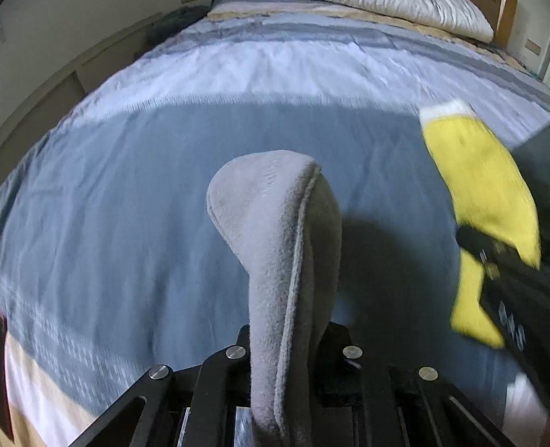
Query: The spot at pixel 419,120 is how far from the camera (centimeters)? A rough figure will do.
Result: Estimated at 23 cm.
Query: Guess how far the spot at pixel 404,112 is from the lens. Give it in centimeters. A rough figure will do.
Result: The spot at pixel 404,112 sits about 24 cm away.
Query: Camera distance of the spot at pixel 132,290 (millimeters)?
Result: The depth is 146 mm.
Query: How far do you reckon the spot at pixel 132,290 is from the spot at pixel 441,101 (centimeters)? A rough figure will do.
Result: My estimate is 41 cm.
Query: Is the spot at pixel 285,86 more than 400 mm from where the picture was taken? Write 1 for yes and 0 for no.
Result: 0
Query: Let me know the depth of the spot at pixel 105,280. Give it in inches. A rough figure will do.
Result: The depth is 6 in.
